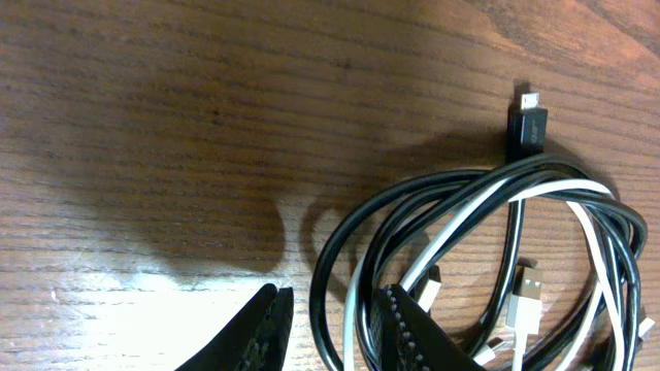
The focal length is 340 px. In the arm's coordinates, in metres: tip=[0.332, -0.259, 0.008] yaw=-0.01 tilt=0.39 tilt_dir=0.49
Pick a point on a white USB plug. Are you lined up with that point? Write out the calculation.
White USB plug: pixel (526, 294)
Where the gripper would land: (318, 285)
Offset right in the picture ≈ 0.089 m
Offset up in the picture ≈ -0.022 m
Picture right, in the arm's axes = (cos(yaw), sin(yaw)) = (cos(-0.01), sin(-0.01)) = (1.000, -0.010)
Picture up, in the arm's axes = (-sin(yaw), cos(yaw)) = (0.010, 1.000)
Move = offset right * picture right + offset up * picture up = 0.089 * (1.000, -0.010) + (-0.022) * (0.010, 1.000) = (0.089, -0.023) m
Goal = tip + move = (0.332, -0.259) + (0.089, -0.023) = (0.421, -0.282) m
Length of the move = sqrt(0.089^2 + (-0.023)^2) = 0.092 m
Lined up (within 0.02 m)? 0.092 >= 0.02, so no
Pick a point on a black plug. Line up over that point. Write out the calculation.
Black plug: pixel (528, 119)
Where the gripper would land: (318, 285)
Offset right in the picture ≈ 0.074 m
Offset up in the picture ≈ 0.050 m
Picture right, in the arm's axes = (cos(yaw), sin(yaw)) = (cos(-0.01), sin(-0.01)) = (1.000, -0.010)
Picture up, in the arm's axes = (-sin(yaw), cos(yaw)) = (0.010, 1.000)
Move = offset right * picture right + offset up * picture up = 0.074 * (1.000, -0.010) + 0.050 * (0.010, 1.000) = (0.074, 0.049) m
Goal = tip + move = (0.332, -0.259) + (0.074, 0.049) = (0.406, -0.210) m
Length of the move = sqrt(0.074^2 + 0.049^2) = 0.089 m
Lined up to begin with (within 0.02 m)? 0.089 >= 0.02, so no
